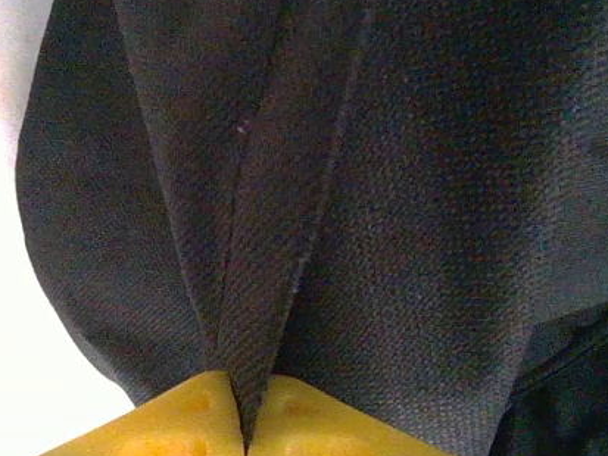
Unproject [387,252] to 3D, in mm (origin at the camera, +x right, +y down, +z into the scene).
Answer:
(13, 4, 96)

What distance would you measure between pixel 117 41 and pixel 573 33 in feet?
0.318

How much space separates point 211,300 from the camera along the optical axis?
100mm

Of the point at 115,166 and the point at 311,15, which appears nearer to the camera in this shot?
the point at 311,15

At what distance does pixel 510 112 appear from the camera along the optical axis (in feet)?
0.289

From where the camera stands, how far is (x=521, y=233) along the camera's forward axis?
9.1 centimetres

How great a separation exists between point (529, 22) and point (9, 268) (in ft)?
0.514

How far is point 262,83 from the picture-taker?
0.093 m

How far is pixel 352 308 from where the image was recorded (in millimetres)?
97

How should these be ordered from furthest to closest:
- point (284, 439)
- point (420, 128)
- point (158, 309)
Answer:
point (158, 309), point (420, 128), point (284, 439)

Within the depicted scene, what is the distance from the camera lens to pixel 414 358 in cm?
9.9

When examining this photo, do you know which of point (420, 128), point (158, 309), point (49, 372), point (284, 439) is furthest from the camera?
point (49, 372)

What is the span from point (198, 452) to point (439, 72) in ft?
0.212

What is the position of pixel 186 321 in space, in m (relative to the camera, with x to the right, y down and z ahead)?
(-0.027, 0.021, 0.131)

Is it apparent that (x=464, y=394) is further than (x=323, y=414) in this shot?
Yes

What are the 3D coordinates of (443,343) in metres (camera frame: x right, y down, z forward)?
(0.022, 0.019, 0.098)

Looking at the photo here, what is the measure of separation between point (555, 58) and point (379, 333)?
49mm

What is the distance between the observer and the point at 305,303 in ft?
0.320

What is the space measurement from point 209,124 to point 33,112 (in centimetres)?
7.2

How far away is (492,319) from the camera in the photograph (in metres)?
0.096

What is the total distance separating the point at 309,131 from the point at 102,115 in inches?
2.91

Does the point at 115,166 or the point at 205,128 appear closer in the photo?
the point at 205,128

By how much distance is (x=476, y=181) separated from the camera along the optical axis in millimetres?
92
